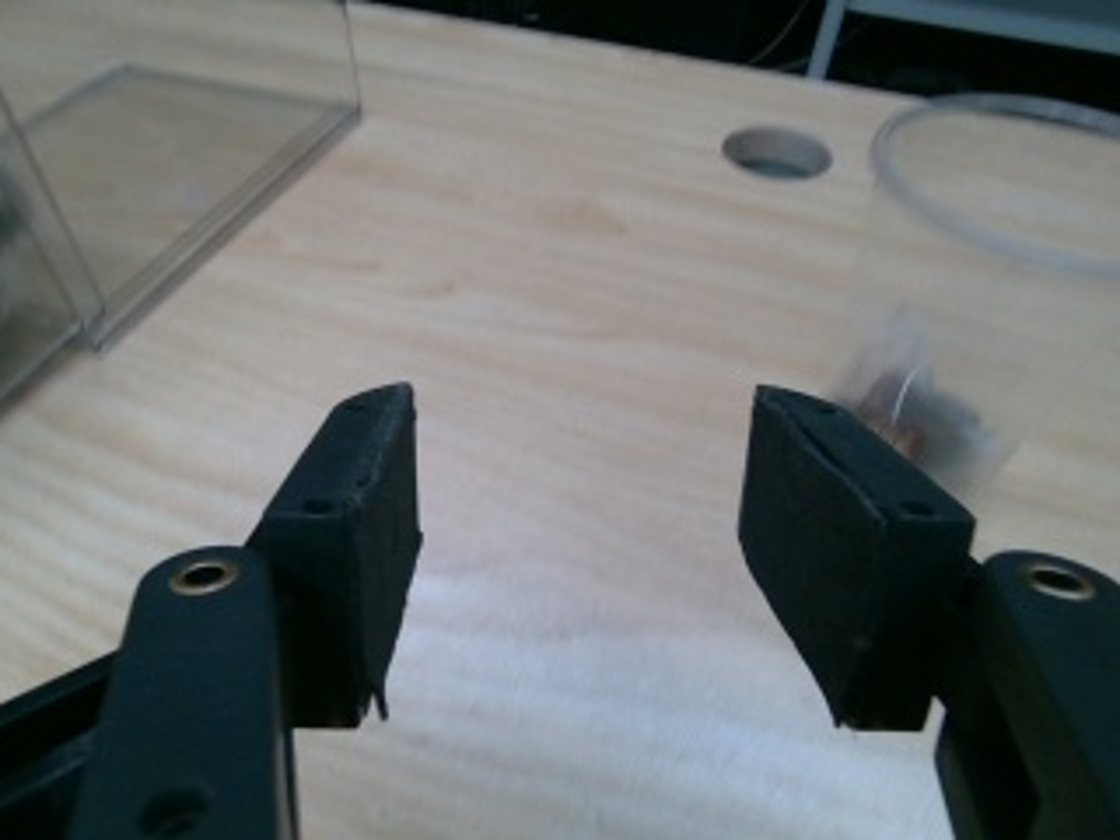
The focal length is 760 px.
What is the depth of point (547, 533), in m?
0.210
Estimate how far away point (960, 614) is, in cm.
7.1
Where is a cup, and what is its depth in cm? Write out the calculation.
Pixel: (1048, 215)
Opposite edges: (880, 129), (1089, 355)
Apparent span = √((1089 - 880)² + (355 - 129)²) = 308 px
True span ≈ 6.6 cm
Depth = focal length × true span / apparent span = 760 × 6.6 / 308 = 16.3 cm
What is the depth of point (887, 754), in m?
0.170
